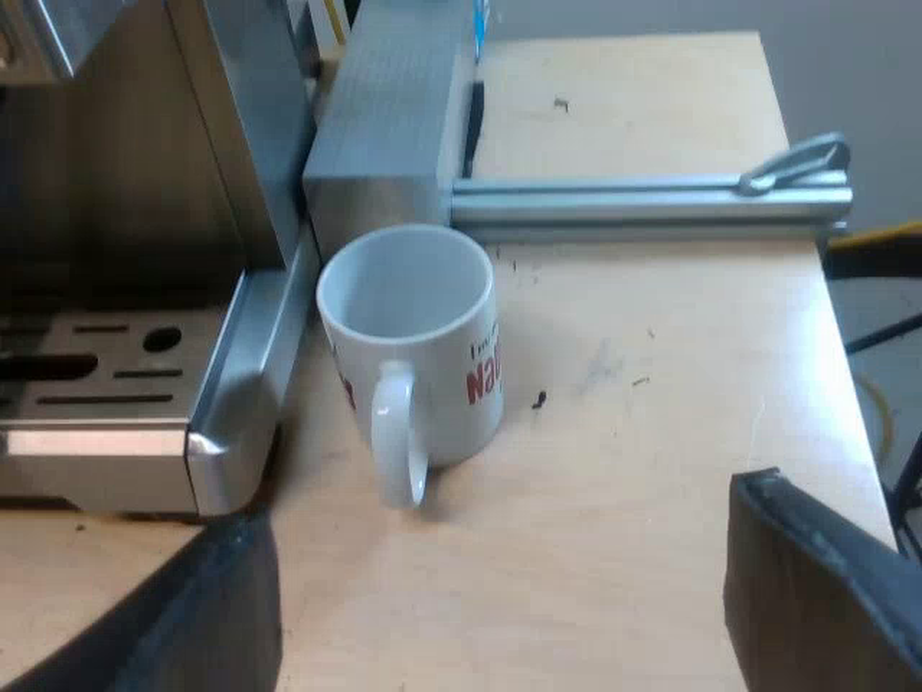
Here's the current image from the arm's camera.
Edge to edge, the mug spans 7.7 cm.
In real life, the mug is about 11.9 cm long.
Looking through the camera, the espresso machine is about 43.7 cm away.
